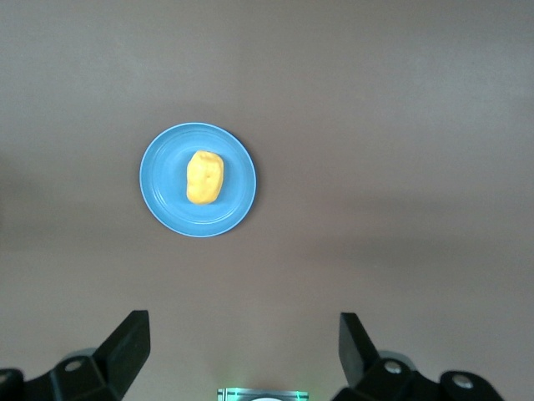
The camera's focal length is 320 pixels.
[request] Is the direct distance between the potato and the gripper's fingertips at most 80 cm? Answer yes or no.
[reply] Yes
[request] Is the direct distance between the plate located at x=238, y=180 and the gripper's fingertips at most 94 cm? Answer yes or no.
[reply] Yes
